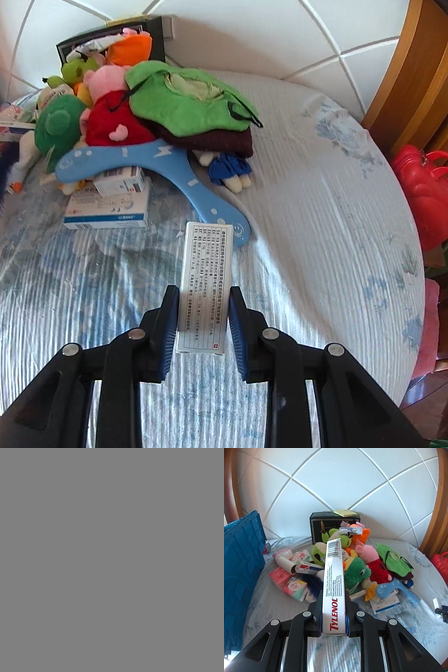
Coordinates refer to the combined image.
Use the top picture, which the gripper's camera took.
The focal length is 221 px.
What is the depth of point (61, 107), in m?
0.243
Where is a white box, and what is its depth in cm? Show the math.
Pixel: (205, 284)
Edges: (179, 286), (229, 290)
Span in pixels = sqrt((229 - 179)^2 + (290 - 286)^2) = 50 px
True span: about 2.6 cm
Depth = focal length * true span / span in pixels = 221 * 2.6 / 50 = 11.5 cm
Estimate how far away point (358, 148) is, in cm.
36.6
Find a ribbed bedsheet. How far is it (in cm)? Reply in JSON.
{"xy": [309, 209], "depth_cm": 29.3}
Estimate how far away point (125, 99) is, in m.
0.263
